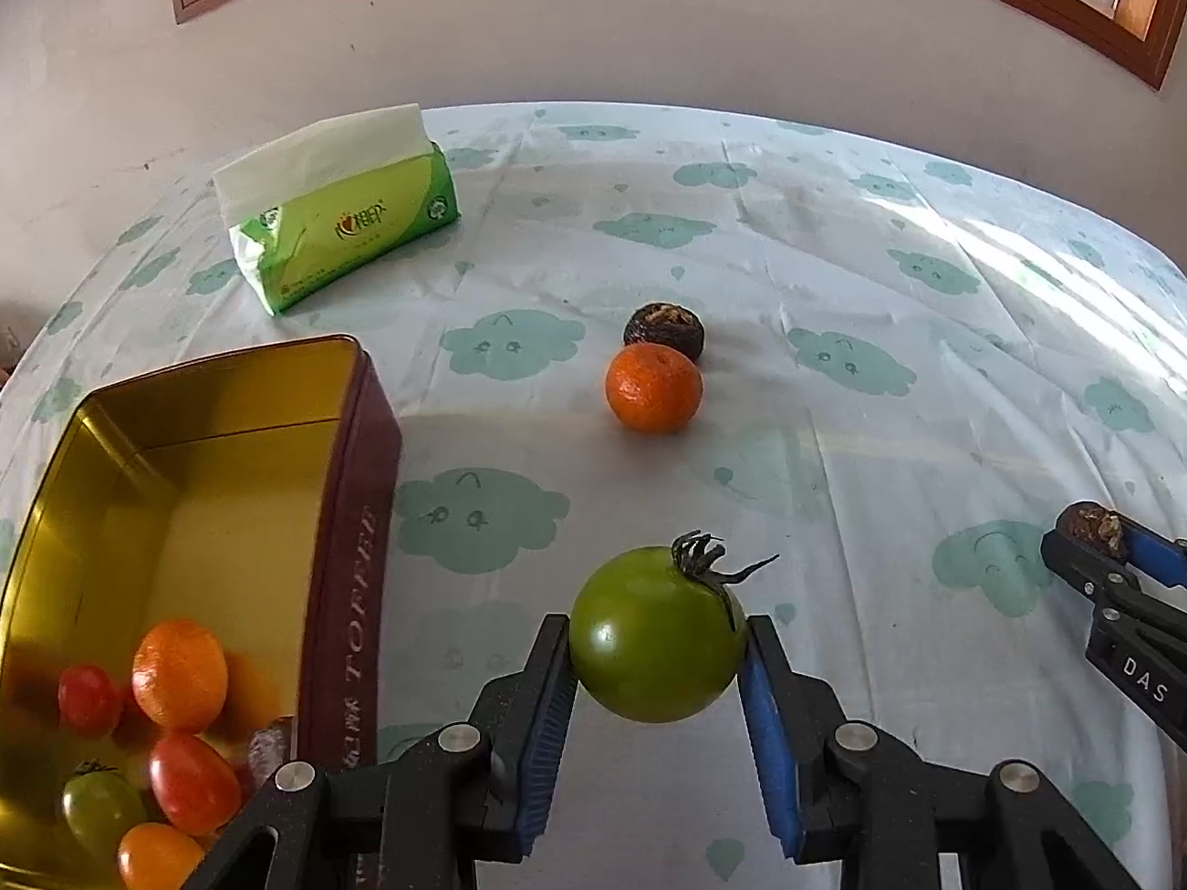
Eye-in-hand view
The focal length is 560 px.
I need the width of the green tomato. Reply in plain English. Just about 3.4cm.
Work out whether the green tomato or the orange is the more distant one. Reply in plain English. The orange is the more distant one.
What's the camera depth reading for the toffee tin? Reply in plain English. Its depth is about 15.3cm.
